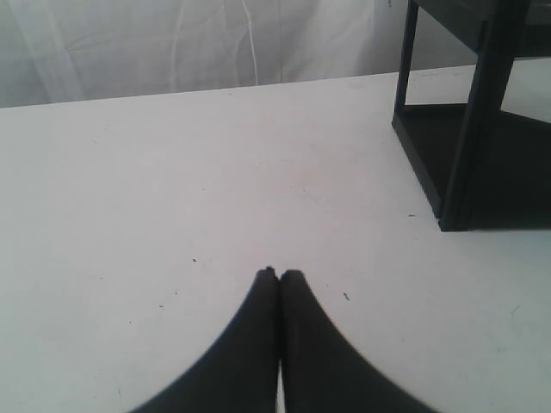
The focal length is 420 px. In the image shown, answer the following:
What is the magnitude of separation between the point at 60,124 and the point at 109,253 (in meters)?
0.349

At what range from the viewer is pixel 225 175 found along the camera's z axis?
52.5 centimetres

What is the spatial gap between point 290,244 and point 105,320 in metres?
0.174

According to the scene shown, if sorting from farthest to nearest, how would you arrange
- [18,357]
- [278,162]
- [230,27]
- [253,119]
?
[230,27], [253,119], [278,162], [18,357]

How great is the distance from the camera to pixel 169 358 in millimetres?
306

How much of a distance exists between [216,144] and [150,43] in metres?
0.332

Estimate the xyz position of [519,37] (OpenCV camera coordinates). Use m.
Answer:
(0.184, -0.113, 0.321)

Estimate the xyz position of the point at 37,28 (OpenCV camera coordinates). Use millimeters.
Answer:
(-428, -288, 776)

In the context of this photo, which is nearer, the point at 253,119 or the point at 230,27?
the point at 253,119

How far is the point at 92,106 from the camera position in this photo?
72.1 centimetres

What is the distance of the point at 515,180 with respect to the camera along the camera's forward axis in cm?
46.7

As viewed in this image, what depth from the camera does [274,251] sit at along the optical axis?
1.329ft

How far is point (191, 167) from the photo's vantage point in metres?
0.546

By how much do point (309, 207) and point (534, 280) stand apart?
8.46 inches

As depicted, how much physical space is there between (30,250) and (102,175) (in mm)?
142

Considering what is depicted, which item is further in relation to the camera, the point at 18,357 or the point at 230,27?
the point at 230,27

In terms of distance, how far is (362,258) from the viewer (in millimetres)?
392

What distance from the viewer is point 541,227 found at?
41.7 centimetres

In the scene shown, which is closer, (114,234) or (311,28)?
(114,234)

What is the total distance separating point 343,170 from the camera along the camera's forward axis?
52.6 centimetres

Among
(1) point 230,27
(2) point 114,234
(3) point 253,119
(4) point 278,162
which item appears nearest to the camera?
(2) point 114,234

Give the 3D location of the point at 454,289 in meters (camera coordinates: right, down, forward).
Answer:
(0.150, 0.085, 0.356)

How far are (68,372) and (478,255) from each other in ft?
1.147
